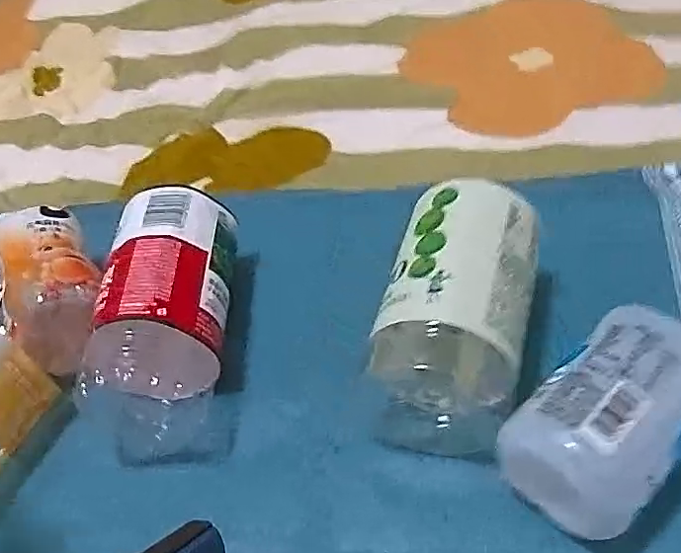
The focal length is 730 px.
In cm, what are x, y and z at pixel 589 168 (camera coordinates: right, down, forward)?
(22.6, -10.3, 64.8)

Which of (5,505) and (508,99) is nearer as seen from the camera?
(5,505)

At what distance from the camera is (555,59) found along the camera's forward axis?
2.514 ft

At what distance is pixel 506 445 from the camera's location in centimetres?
25.4

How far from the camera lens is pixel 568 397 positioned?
240mm

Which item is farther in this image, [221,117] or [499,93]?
[221,117]

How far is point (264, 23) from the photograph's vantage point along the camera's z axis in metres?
0.933

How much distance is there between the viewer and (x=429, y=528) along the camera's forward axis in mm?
277

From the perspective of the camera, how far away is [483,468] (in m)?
0.288

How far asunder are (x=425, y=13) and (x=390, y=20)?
4.3 centimetres

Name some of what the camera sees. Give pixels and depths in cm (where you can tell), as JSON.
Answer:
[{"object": "green-label cup", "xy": [454, 320], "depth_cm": 26.7}, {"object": "clear white cup", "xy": [608, 418]}, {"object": "red cup", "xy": [161, 315], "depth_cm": 30.5}]

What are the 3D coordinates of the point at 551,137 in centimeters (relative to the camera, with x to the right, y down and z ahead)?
(20.1, -13.8, 68.9)

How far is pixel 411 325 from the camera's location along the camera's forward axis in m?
0.273

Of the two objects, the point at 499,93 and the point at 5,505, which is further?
the point at 499,93

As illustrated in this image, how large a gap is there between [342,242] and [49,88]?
2.547 ft

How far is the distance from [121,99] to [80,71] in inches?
5.28

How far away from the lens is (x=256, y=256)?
0.395 metres

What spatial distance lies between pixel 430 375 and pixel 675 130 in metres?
0.503
